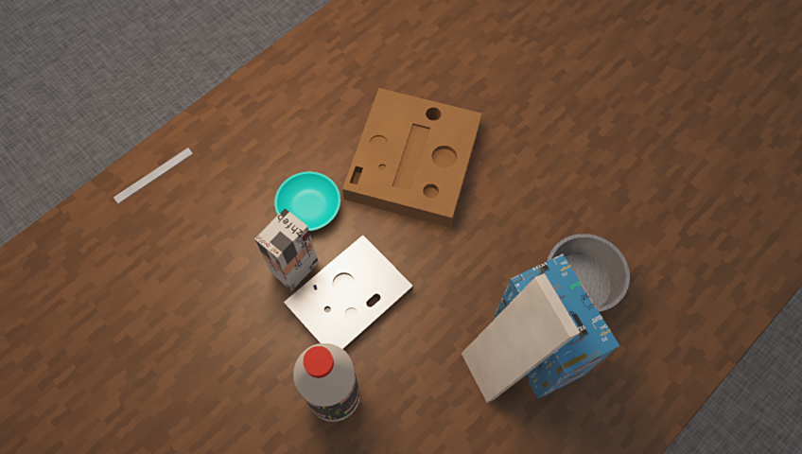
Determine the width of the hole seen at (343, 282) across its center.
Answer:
3.0 centimetres.
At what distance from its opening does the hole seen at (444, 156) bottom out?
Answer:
1.0 centimetres.
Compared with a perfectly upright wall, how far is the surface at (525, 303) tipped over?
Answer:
17 deg.
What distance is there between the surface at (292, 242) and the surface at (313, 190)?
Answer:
17.5 centimetres.
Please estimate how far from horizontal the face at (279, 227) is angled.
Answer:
0 deg.
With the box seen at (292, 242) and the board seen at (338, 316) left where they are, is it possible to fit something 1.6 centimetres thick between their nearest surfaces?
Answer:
No.
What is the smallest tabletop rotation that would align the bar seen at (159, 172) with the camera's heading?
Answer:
49 deg.
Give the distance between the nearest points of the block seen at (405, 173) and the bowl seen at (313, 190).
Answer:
0.5 centimetres.
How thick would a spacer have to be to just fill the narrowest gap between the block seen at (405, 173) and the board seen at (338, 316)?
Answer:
5.0 centimetres.
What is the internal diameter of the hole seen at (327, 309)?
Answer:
1.0 centimetres.
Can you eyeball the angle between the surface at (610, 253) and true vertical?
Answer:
8 deg.
